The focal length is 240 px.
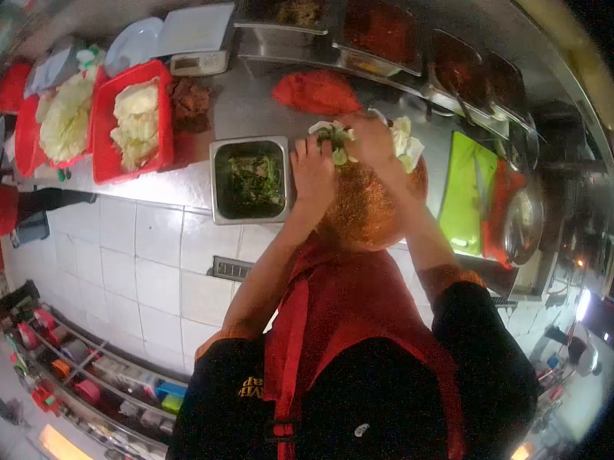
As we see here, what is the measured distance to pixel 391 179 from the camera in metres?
0.358

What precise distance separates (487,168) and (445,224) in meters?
0.245

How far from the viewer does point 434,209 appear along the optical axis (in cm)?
58.3

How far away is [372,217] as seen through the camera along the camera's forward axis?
55.0cm

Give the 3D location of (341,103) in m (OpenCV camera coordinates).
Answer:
(0.088, -0.297, 0.497)

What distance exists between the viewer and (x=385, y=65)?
34.4 centimetres

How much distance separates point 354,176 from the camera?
53.9cm

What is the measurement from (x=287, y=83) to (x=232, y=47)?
0.176m

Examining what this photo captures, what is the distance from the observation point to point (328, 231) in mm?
540

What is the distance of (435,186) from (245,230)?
45.40 inches

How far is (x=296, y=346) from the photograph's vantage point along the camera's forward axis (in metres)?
0.249

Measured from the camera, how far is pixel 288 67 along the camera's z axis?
452mm

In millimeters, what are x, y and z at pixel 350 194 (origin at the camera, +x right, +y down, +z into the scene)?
(102, -81, 541)

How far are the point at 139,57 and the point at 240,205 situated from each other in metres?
0.558

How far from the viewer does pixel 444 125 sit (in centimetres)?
52.8

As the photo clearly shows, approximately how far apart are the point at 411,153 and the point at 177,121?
572 millimetres

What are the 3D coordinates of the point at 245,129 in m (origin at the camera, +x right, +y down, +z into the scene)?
(-0.145, -0.247, 0.526)
